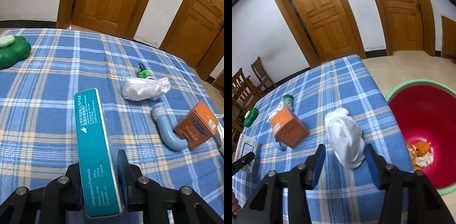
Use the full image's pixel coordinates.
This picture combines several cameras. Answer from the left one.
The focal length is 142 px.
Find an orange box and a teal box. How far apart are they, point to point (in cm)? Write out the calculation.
Orange box: at (196, 126), depth ≈ 15.7 cm
Teal box: at (98, 149), depth ≈ 8.7 cm
Difference in the image plane ≈ 12.3 cm
Depth difference = 15.7 - 8.7 = 7.0 cm
Straight-line distance = sqrt(difference in the image plane^2 + depth difference^2) = sqrt(12.3^2 + 7.0^2) = 14.2 cm
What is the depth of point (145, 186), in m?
0.072
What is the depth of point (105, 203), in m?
0.068
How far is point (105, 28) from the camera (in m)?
1.679
